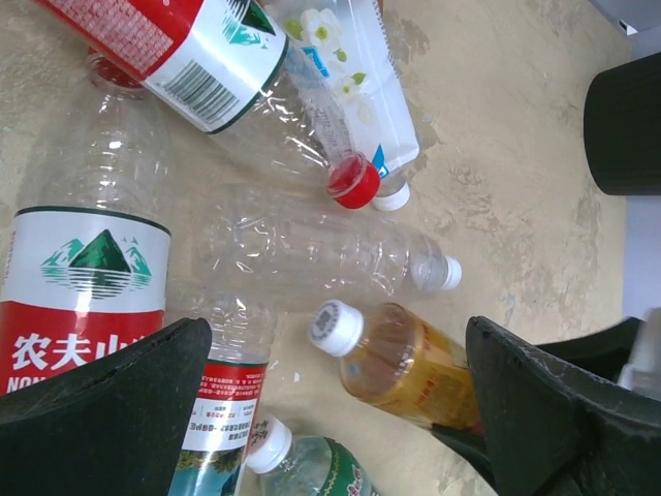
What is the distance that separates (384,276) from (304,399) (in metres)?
0.11

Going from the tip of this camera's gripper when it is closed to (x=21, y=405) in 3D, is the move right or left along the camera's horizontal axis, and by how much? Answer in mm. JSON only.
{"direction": "left", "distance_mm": 55}

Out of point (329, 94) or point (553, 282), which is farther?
point (553, 282)

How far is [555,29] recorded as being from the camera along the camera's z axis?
21.32 inches

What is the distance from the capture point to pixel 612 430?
62mm

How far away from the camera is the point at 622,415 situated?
0.219 feet

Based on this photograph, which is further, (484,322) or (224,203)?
(224,203)

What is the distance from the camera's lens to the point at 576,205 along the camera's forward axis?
22.97 inches

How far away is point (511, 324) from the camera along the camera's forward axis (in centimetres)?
48.9

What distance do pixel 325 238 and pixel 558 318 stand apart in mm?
429

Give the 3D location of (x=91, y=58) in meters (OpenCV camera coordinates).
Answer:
(-0.124, -0.099, 0.239)

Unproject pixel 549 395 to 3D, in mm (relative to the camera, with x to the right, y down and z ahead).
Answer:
(42, 28, 82)

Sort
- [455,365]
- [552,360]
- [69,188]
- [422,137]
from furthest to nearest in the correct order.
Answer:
[422,137] > [455,365] > [69,188] > [552,360]

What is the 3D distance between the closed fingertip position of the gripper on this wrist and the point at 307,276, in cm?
11.3

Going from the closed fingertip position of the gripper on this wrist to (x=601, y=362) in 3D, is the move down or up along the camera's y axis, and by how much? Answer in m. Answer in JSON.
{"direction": "down", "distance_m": 0.035}

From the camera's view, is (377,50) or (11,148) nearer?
(11,148)

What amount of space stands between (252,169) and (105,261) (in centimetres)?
13.3

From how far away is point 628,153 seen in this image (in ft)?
1.83

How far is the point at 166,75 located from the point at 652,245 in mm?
783

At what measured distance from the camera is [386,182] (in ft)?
0.98

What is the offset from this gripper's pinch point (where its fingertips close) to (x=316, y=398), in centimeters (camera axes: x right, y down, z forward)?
(-1.2, 8.6, 18.1)

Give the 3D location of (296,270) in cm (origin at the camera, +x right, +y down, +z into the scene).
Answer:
(-1.8, 1.2, 25.2)

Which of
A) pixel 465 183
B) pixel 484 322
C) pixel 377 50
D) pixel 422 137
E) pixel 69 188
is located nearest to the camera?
pixel 484 322

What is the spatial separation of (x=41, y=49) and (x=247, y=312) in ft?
0.54

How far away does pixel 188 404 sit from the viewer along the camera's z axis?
0.437ft

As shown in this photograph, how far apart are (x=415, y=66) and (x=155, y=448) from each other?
367 mm

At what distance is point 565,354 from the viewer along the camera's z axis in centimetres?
25.7
